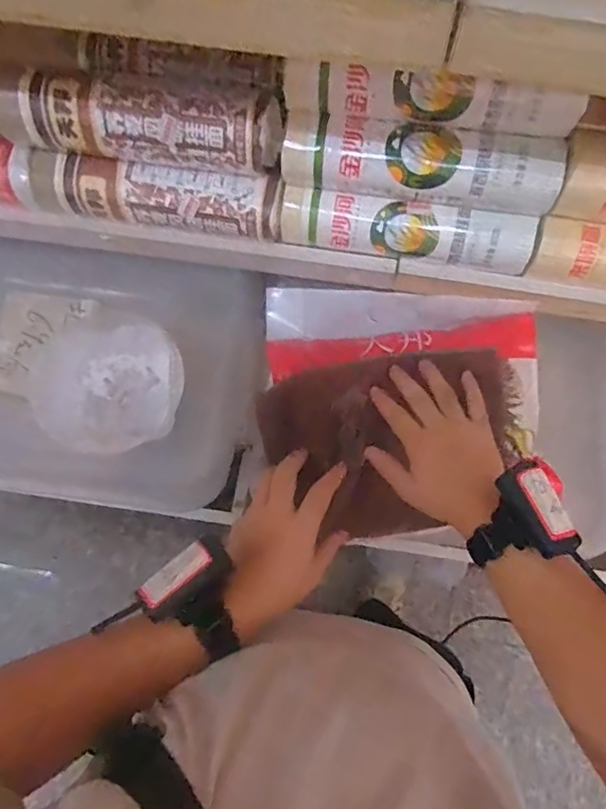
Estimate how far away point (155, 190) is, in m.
0.471
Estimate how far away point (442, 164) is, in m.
0.424
